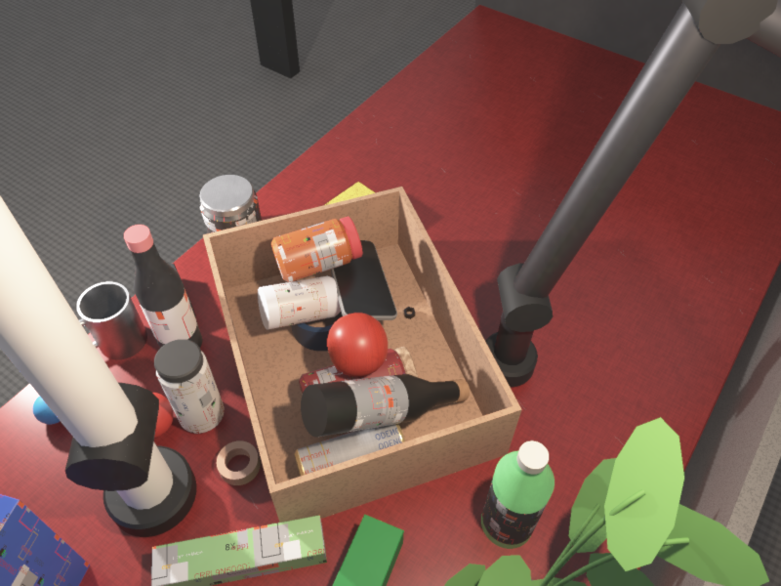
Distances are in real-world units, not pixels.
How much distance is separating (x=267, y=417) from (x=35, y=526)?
1.022 ft

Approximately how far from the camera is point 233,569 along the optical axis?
0.770 metres

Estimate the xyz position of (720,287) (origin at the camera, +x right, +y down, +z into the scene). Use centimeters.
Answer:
(51.5, -0.8, 107.2)

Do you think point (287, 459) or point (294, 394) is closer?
point (287, 459)

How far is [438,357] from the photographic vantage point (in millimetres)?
984

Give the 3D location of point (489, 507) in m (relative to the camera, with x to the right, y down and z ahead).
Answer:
(0.112, 0.243, 0.781)

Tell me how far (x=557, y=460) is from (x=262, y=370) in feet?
1.376

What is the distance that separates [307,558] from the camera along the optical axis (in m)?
0.784

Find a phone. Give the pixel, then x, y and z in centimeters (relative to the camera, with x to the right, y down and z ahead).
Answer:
(364, 286), at (-3.6, -0.9, 95.6)

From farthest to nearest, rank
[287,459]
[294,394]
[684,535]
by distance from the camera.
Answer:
[294,394]
[287,459]
[684,535]

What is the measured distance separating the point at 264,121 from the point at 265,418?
1.957m

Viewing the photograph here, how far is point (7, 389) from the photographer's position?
6.312 ft

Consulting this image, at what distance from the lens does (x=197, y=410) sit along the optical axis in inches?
33.96

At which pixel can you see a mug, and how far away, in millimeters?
[114, 330], 931 millimeters

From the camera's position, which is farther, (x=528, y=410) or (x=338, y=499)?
(x=528, y=410)

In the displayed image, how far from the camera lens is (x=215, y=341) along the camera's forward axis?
3.290 feet

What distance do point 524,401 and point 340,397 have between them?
0.294 metres

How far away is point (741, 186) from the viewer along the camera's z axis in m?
1.216

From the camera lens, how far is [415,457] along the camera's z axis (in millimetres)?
800
